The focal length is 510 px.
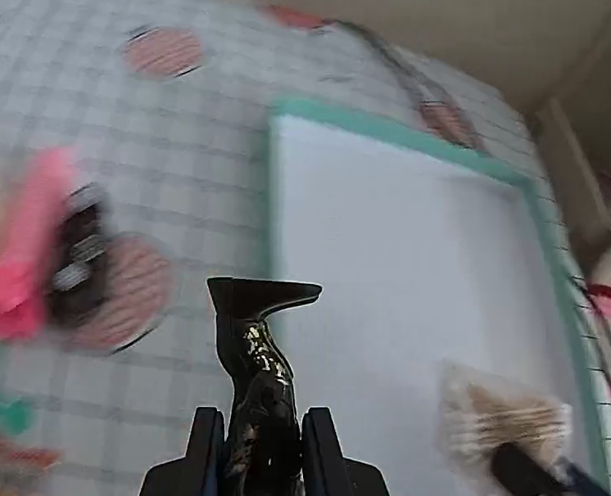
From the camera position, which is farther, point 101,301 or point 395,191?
point 395,191

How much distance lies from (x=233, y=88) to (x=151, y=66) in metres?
0.07

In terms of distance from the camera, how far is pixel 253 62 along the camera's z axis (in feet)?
1.39

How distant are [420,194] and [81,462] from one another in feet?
1.06

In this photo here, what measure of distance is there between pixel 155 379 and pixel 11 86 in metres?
0.25

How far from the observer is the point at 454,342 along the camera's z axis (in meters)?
0.34

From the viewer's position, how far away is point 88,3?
15.60 inches

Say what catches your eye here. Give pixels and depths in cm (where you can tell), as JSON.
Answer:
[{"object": "tray", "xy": [391, 129], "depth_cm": 42.7}, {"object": "swab bag", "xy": [497, 416]}]

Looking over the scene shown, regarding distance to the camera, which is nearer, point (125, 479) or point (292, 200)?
point (125, 479)

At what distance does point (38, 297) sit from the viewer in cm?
24.0

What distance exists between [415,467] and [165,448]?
0.491 feet

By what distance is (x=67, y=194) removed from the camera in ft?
0.93

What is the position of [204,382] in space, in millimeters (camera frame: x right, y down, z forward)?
(-54, 72, 260)

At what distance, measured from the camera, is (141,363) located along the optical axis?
0.818ft

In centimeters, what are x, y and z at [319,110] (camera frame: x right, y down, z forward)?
(1.2, -11.3, 40.2)

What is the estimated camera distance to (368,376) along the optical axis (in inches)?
11.85

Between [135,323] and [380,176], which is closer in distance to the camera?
[135,323]

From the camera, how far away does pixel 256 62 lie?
1.399 ft
